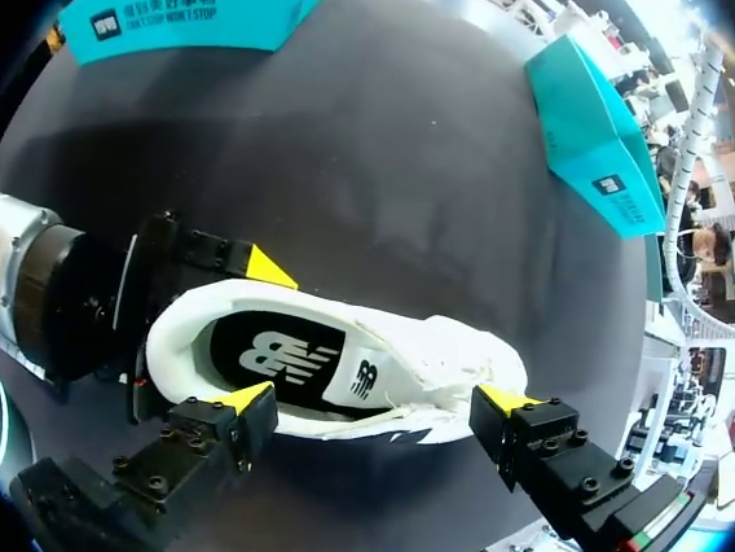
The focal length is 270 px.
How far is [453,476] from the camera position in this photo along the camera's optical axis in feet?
0.79

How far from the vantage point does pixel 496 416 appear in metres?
0.08

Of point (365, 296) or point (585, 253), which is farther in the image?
point (585, 253)

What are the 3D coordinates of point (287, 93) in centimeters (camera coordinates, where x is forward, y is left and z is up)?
(22.0, 8.0, 18.3)

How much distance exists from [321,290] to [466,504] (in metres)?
0.33

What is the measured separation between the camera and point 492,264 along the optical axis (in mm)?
275

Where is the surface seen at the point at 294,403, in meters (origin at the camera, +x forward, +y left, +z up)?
(0.158, 0.048, -0.082)

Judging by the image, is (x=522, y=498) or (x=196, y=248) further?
(x=522, y=498)

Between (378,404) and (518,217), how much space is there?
11.21 inches

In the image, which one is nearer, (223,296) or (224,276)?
(223,296)

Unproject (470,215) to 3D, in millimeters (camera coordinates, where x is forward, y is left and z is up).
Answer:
(271, -109, 65)

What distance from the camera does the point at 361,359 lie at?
12.8cm

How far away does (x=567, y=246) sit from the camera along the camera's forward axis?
0.33 m

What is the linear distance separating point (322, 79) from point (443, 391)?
11.90 inches

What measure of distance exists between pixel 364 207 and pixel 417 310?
0.10m

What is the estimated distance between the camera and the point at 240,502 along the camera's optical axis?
16.9cm

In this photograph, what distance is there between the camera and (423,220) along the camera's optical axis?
25.2 cm

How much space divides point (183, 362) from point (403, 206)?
21.5 centimetres

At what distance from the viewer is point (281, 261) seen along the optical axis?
0.684 ft

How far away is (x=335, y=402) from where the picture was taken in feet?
0.44

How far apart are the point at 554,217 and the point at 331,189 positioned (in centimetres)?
32.2

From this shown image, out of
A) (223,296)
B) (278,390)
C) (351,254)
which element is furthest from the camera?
(351,254)

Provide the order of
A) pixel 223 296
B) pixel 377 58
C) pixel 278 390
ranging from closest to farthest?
pixel 223 296 < pixel 278 390 < pixel 377 58
